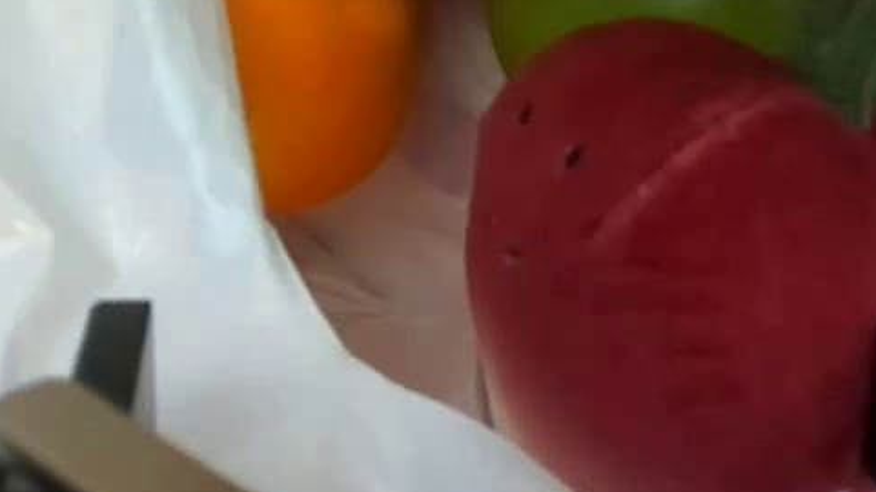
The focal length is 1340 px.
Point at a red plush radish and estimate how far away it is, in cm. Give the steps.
Location: (707, 230)
Edges: (552, 469), (821, 98)
Size in the image = sqrt((821 - 552)**2 + (469 - 98)**2) = 458 px
Real size ~ 5.8 cm
Depth = focal length * real size / size in the image = 1340 * 5.8 / 458 = 17.0 cm
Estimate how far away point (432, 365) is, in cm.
34.3
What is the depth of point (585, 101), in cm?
17.3
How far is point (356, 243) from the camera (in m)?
0.335
